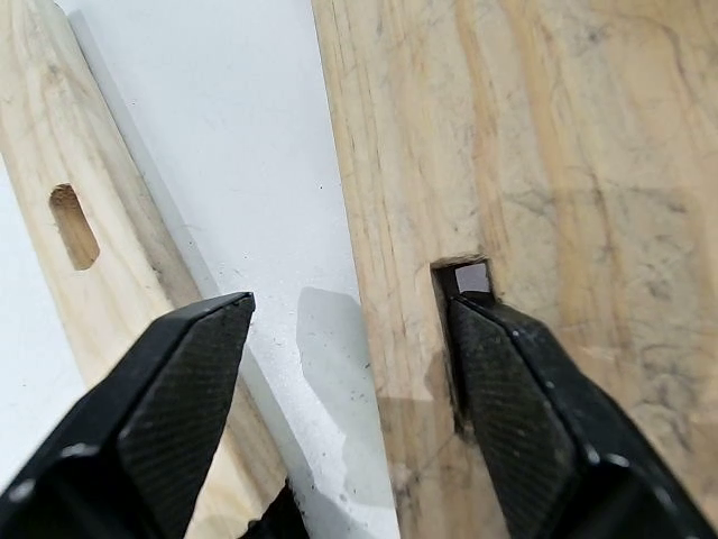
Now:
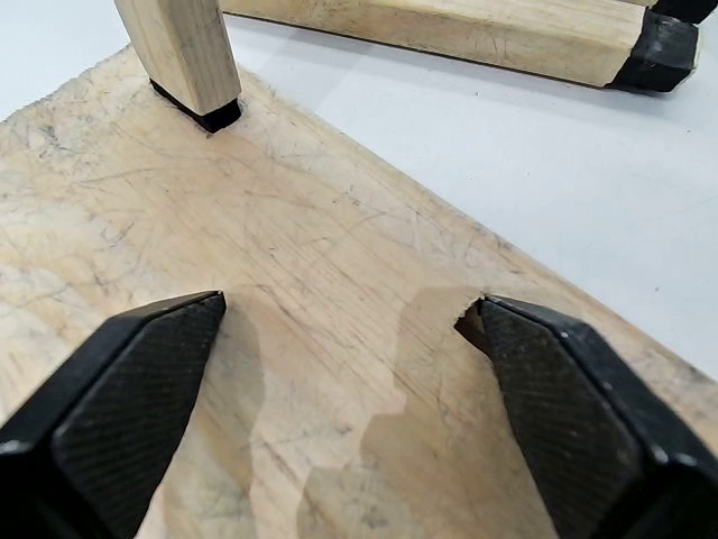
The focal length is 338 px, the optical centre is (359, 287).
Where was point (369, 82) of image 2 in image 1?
out of view
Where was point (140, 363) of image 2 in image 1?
on the gripper
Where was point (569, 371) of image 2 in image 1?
on the gripper
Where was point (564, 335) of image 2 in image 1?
on the gripper
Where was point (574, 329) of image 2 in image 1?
on the gripper
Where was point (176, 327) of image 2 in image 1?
on the gripper
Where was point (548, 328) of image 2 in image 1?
on the gripper
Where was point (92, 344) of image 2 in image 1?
on the gripper
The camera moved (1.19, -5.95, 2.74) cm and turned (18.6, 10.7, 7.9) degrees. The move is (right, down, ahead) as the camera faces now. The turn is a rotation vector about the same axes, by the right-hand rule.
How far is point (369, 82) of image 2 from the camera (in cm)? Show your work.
Same point in image 1: out of view, so can't triangulate
Depth ≈ 16.6 cm
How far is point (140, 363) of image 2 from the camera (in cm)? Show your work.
Same point in image 1: it moves with the camera, so can't triangulate
Depth ≈ 6.5 cm
